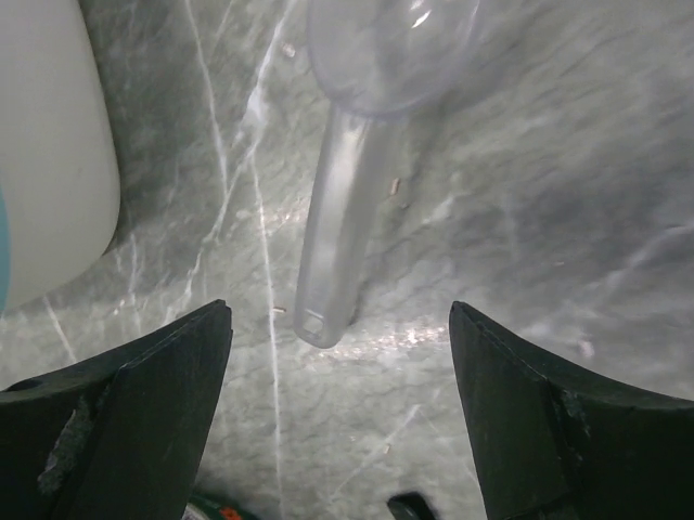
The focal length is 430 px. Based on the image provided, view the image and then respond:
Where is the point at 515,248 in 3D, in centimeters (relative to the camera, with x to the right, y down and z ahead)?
(6.8, -0.4, 17.9)

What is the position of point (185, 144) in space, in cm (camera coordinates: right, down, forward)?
(-9.2, -6.2, 23.1)

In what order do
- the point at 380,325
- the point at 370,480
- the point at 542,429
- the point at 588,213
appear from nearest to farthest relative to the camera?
the point at 542,429, the point at 588,213, the point at 380,325, the point at 370,480

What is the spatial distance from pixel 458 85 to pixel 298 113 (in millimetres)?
75

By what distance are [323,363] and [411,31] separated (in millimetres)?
166

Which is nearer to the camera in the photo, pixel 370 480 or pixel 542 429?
pixel 542 429

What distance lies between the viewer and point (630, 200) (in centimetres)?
15.9

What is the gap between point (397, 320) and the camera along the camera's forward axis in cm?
20.8

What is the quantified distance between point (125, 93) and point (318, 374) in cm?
19.1

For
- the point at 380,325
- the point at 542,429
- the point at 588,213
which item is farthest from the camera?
the point at 380,325

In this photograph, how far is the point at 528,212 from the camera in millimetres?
174

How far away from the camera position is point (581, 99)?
0.16 m

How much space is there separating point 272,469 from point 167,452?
0.19 metres

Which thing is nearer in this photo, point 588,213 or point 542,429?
point 542,429

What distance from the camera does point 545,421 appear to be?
0.07 meters

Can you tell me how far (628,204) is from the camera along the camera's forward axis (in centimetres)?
16.0

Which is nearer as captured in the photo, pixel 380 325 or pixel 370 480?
pixel 380 325

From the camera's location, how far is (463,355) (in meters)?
0.13

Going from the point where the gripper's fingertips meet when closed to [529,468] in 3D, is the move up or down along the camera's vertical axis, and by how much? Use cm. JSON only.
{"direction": "down", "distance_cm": 2.1}

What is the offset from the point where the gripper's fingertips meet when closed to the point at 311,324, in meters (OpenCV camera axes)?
(-0.015, 0.012, 0.048)

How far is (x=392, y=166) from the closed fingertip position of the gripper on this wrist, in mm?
75

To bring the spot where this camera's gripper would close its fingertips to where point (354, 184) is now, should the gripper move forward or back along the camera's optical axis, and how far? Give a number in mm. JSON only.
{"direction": "forward", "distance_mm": 19}

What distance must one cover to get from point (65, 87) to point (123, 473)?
0.20 metres

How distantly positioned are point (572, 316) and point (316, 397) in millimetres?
139

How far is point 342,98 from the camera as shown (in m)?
0.17

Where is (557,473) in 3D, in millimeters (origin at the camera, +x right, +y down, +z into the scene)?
(33, 35, 69)

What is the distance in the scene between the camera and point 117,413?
3.09 inches
